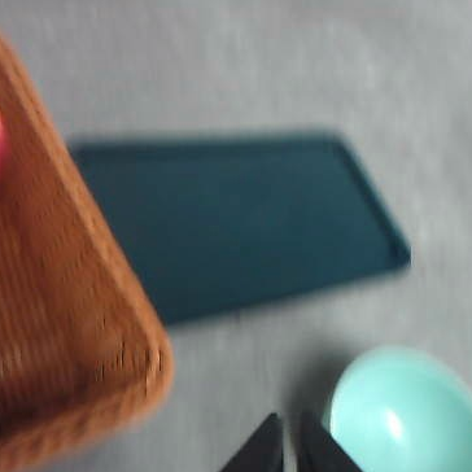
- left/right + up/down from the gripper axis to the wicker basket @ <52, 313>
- left by 14.6 centimetres, then down by 6.9 centimetres
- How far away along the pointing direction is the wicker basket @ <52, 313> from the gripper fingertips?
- 22.6 centimetres
